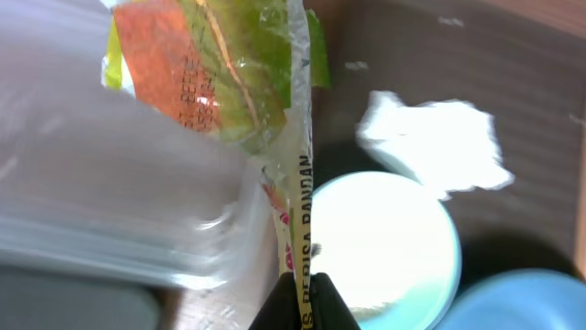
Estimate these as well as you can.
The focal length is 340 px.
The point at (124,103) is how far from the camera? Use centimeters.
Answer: 25.7
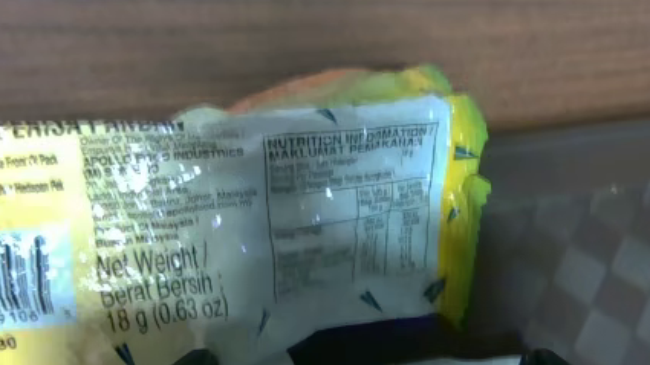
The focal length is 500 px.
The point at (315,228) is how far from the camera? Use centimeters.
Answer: 10.2
